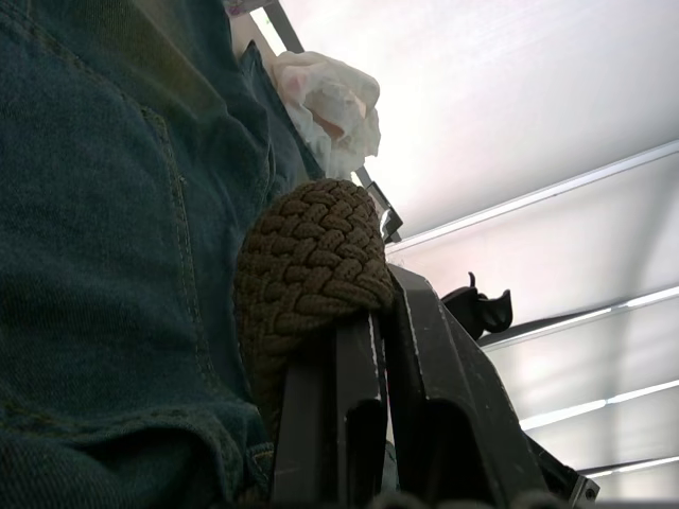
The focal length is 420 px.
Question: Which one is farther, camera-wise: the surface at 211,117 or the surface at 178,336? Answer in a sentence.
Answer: The surface at 211,117 is farther.

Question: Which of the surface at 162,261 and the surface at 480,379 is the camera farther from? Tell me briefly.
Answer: the surface at 162,261

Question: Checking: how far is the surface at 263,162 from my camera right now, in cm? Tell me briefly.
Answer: Roughly 34.6 cm from the viewpoint.

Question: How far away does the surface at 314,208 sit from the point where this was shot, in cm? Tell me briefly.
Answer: 8.4 cm or so.

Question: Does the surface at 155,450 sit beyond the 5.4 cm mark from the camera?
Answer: yes

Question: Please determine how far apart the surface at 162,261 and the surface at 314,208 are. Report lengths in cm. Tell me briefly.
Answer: Just about 12.7 cm.

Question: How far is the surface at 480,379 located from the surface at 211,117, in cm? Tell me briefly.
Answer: 27.8 cm

